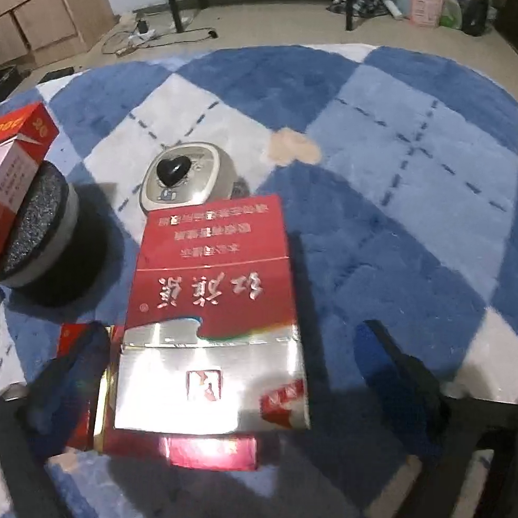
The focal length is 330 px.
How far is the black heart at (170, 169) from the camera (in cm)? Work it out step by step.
Real span ≈ 1.8 cm
Edges: (160, 180), (185, 156)
Apparent span = √((185 − 160)² + (180 − 156)²) = 35 px
Depth = focal length × real span ÷ apparent span = 330 × 1.8 ÷ 35 = 17.0 cm
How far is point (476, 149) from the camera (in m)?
0.17
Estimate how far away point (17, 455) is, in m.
0.04
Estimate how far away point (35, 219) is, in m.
0.14
